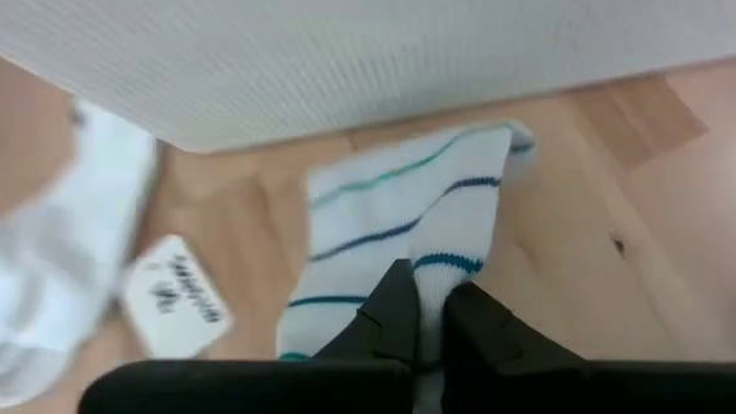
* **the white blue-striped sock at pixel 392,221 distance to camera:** 0.151 m.
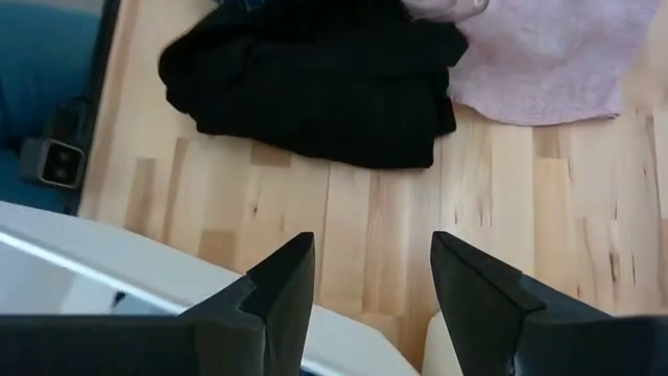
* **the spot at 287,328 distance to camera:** 0.070 m.
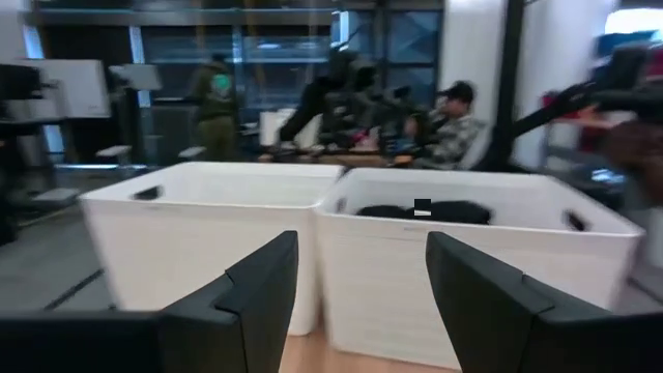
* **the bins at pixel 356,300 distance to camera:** 0.451 m.
